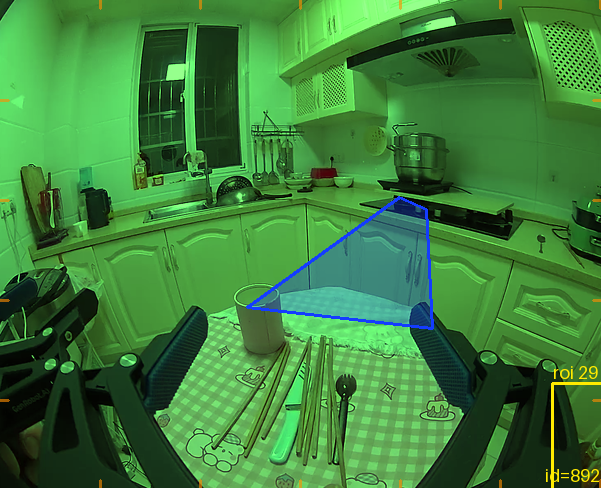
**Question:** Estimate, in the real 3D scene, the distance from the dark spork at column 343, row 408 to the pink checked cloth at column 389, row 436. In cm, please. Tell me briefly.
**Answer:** Best guess: 8.3 cm.

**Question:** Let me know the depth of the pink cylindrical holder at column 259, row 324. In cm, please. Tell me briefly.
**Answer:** Maybe 41.2 cm.

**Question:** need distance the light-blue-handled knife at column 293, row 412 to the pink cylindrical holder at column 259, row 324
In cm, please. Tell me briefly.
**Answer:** It comes to 16.1 cm.

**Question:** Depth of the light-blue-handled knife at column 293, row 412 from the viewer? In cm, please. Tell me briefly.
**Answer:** That's 30.4 cm.

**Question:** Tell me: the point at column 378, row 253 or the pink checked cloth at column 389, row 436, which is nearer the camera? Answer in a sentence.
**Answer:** The pink checked cloth at column 389, row 436 is in front.

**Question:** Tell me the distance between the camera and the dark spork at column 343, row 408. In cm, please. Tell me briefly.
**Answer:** Estimated at 30.7 cm.

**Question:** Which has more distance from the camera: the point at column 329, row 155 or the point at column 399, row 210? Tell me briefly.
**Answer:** The point at column 329, row 155 lies farther out.

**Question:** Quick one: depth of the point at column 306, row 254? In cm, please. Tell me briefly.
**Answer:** It's about 168.4 cm away.

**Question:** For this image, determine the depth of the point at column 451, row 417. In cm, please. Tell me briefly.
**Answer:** It's about 24.9 cm away.

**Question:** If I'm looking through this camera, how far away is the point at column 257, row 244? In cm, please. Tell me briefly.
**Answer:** Around 147.0 cm.

